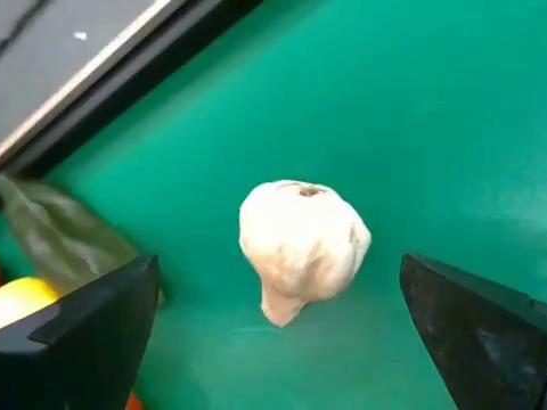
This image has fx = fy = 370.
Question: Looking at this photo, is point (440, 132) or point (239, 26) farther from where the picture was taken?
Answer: point (239, 26)

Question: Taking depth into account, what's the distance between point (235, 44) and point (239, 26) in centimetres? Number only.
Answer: 0.9

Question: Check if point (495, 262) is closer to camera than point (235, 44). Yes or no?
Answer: yes

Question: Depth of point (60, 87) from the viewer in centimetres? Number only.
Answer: 23.4

